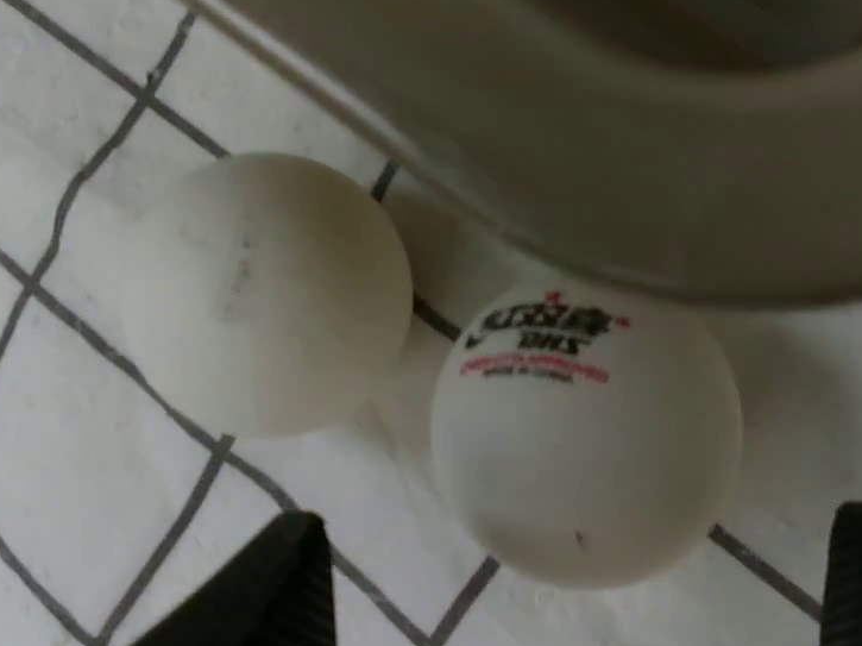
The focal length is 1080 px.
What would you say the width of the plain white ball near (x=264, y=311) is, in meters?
0.039 m.
